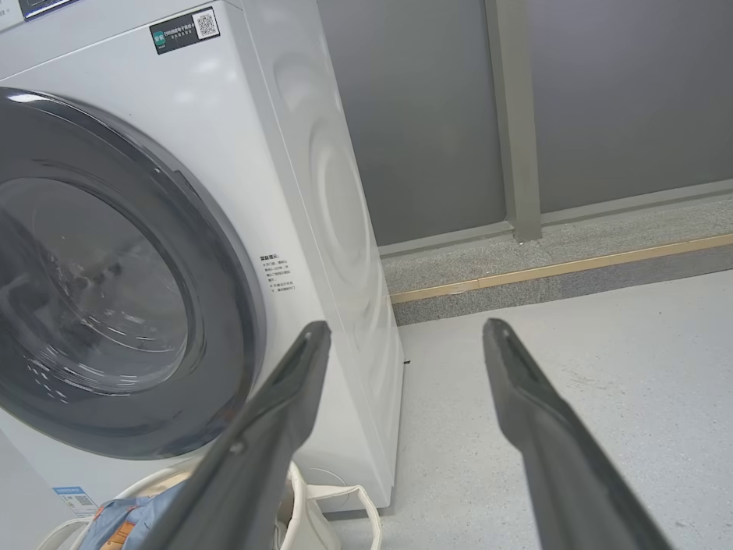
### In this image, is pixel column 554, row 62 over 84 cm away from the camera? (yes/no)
yes

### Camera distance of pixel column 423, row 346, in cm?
I'd say 108.1 cm.

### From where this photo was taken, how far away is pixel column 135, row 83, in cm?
I'd estimate 41.2 cm.

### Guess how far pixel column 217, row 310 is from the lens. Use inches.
It's roughly 18.9 in from the lens.

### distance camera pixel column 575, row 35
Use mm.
Roughly 1165 mm from the viewpoint.

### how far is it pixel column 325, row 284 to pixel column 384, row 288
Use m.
About 0.383 m apart.

